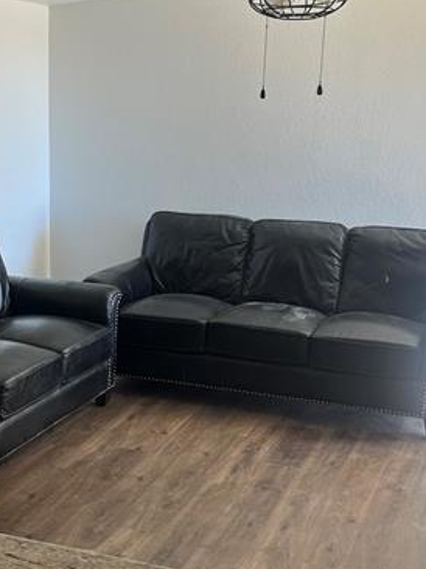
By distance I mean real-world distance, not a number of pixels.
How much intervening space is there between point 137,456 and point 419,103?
8.98 feet

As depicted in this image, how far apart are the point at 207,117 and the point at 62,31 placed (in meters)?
1.12

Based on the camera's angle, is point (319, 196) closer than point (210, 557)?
No

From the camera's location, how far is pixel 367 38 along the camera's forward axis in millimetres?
5723

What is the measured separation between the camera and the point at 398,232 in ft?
17.8

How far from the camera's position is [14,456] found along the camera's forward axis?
168 inches

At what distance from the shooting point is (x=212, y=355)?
499cm

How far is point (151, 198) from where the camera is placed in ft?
20.6

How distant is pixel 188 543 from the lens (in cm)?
350

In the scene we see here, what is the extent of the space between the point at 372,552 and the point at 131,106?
365 centimetres

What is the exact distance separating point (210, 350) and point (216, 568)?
70.8 inches

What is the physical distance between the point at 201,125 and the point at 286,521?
10.1 feet

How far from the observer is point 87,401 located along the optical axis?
476 cm

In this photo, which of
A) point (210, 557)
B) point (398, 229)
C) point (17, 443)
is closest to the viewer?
point (210, 557)

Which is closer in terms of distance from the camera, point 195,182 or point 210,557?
point 210,557

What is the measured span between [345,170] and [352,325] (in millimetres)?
1276

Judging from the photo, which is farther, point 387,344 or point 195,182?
point 195,182

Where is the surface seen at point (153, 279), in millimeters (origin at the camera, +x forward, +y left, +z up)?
(5753, 360, 29)

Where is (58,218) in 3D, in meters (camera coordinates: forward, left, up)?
(6.50, 1.05, 0.44)

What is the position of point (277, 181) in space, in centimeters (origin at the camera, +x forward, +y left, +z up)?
(600, -40, 63)

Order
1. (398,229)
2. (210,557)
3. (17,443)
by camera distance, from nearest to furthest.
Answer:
1. (210,557)
2. (17,443)
3. (398,229)

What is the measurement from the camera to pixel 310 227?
18.3ft

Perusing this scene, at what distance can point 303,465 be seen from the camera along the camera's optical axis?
4.33 m
